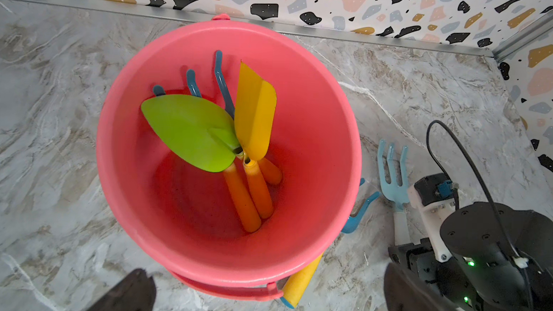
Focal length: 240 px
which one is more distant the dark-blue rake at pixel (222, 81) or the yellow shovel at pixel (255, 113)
The dark-blue rake

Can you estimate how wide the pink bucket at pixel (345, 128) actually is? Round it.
Roughly 20 centimetres

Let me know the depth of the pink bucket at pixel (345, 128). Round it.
Roughly 22 centimetres

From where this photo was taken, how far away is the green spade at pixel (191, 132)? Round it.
Roughly 22 centimetres

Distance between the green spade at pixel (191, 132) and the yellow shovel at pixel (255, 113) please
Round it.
Roughly 6 centimetres

